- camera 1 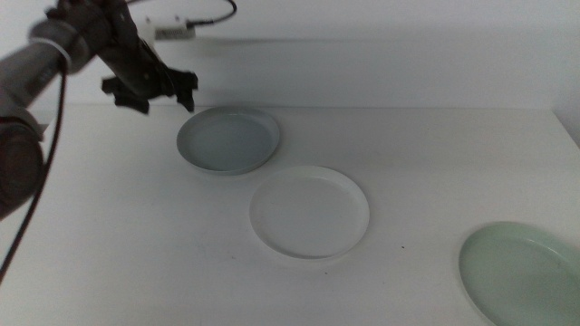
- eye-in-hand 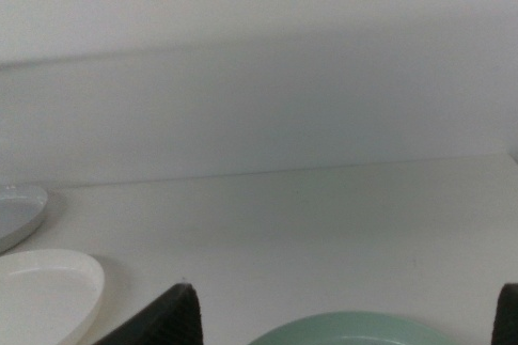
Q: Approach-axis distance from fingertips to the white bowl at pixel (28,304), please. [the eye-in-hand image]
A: Approx. 26.9 cm
